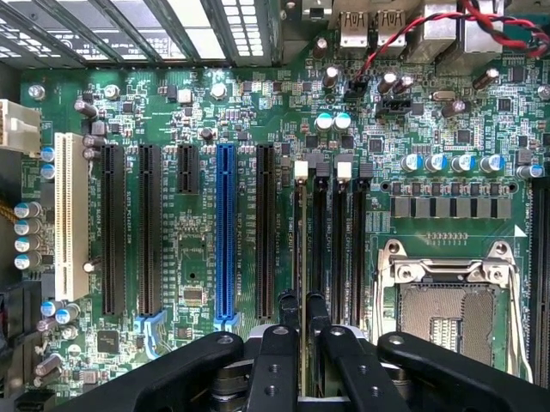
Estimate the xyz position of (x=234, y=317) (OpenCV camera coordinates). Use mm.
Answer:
(-21, 56, 175)

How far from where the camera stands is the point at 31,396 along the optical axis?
7.24 inches

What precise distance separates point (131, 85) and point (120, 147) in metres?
0.04

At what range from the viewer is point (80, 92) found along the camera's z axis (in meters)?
0.18

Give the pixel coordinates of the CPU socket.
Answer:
(447, 318)

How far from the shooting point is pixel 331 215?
0.18m

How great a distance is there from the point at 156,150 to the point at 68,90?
0.202ft

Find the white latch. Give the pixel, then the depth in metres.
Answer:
[300, 169], 0.162 metres

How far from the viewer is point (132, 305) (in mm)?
184

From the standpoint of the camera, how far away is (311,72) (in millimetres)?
179

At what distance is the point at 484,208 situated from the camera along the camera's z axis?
0.17 meters

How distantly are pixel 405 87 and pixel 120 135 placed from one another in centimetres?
15.1

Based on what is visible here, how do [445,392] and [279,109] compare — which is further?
[279,109]

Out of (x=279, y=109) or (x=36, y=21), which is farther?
(x=279, y=109)

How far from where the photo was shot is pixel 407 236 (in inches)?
7.01

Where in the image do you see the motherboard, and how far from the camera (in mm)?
(186, 231), 183 mm

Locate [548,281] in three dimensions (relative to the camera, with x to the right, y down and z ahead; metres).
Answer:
(0.141, 0.037, 0.172)

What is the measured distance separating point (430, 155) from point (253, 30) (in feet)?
0.35

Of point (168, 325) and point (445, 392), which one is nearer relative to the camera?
point (445, 392)

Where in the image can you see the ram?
(302,249)

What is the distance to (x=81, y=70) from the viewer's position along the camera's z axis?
0.598ft
